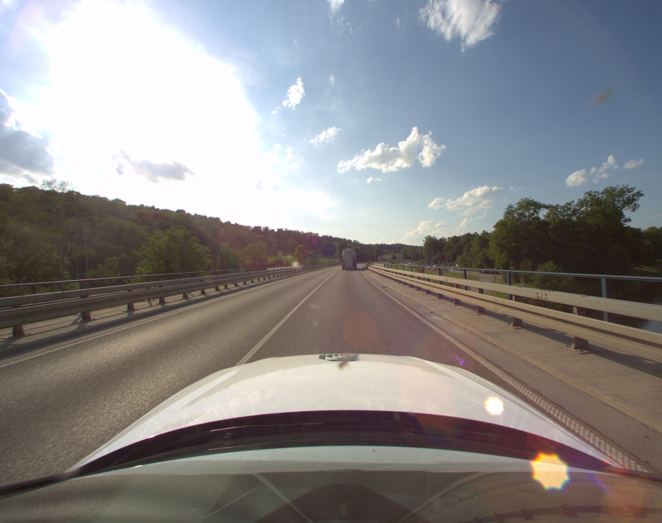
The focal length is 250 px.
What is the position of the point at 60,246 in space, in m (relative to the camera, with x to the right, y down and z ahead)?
(-35.04, -1.77, 31.51)

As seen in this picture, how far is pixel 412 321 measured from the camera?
20.5 ft

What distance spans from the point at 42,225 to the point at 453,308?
151ft

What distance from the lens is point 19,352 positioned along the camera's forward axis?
14.3 ft

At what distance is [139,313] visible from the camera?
741 centimetres

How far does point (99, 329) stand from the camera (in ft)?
19.1

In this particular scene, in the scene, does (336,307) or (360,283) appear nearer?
(336,307)

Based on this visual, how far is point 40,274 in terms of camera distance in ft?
113

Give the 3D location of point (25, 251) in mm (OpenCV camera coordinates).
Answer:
(-40358, -1142, 32193)

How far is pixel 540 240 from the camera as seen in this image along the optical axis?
5837cm

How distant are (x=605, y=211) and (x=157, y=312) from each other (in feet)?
294

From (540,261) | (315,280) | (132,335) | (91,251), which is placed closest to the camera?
(132,335)

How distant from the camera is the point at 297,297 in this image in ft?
35.9

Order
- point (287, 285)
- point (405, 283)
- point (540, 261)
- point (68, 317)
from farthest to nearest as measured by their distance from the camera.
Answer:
point (540, 261) > point (287, 285) > point (405, 283) > point (68, 317)

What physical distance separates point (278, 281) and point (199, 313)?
40.9ft

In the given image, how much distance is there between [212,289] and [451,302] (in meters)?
12.1

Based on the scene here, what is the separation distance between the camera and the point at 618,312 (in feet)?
10.2

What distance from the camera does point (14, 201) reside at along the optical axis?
92.0 ft

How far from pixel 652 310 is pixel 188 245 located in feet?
146

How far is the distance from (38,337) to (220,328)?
3.42 m

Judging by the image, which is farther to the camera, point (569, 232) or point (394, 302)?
point (569, 232)

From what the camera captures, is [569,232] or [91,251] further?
[569,232]

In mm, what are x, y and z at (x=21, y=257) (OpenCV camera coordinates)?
(-35341, -318, 27904)
